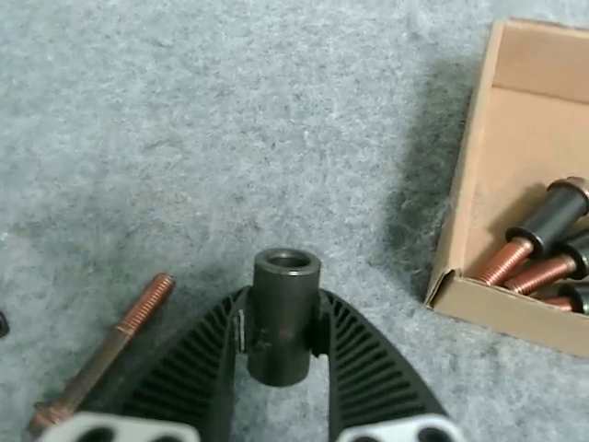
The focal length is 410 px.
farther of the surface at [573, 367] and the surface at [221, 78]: the surface at [221, 78]
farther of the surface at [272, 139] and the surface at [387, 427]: the surface at [272, 139]
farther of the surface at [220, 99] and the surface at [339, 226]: the surface at [220, 99]
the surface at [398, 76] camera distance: 24.8 cm
